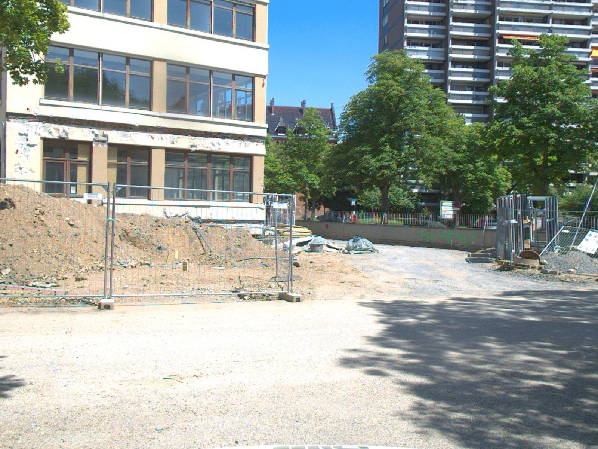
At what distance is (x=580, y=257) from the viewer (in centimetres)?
2089

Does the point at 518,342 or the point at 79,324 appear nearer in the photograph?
the point at 518,342

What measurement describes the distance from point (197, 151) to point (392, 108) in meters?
16.4

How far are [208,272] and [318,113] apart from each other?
126 feet

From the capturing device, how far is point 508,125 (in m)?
32.5

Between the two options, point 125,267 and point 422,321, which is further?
point 125,267

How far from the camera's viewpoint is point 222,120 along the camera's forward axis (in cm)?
3211

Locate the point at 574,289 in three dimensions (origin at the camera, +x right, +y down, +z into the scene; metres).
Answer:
(6.88, 1.53, 15.20)

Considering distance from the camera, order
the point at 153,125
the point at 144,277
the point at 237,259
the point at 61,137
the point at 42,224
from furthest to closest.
1. the point at 153,125
2. the point at 61,137
3. the point at 237,259
4. the point at 42,224
5. the point at 144,277

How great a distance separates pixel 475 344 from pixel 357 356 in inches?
71.3

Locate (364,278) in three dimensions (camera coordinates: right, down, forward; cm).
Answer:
(177, 140, 1633)

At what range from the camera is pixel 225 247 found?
2056 cm

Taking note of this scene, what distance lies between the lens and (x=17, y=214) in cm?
1508

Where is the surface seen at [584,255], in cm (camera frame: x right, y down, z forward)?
(1006, 105, 2143)

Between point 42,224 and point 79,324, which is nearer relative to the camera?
point 79,324

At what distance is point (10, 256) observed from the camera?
13784mm

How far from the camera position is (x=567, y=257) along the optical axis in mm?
20766

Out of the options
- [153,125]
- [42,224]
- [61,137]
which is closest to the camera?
[42,224]

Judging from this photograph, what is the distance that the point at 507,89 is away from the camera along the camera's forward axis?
33.9 meters

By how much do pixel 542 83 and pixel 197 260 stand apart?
902 inches

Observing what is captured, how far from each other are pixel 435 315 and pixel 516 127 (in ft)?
81.9

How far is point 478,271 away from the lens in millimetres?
19344

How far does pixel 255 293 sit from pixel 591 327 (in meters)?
6.20
